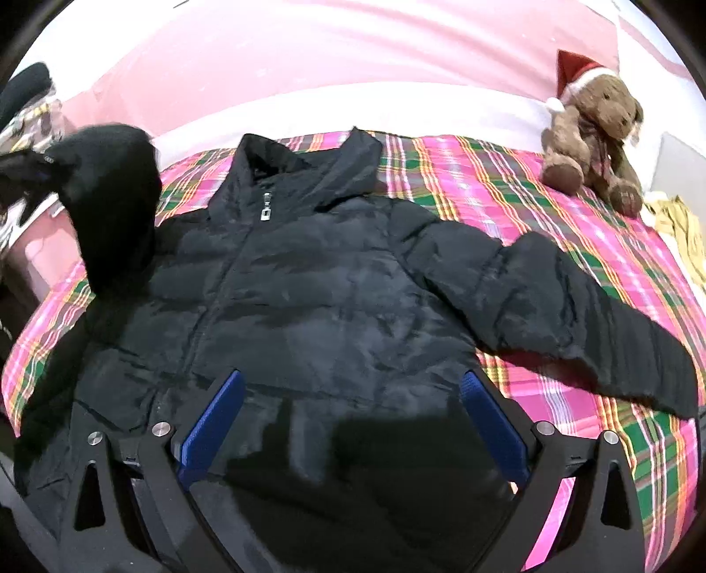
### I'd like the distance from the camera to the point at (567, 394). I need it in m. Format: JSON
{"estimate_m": 0.174}

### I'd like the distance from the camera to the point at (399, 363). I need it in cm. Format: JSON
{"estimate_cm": 18.5}

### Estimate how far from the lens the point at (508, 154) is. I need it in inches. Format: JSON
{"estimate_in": 22.3}

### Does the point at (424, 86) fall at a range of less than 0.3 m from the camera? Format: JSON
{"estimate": false}

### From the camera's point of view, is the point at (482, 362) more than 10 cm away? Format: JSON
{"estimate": true}

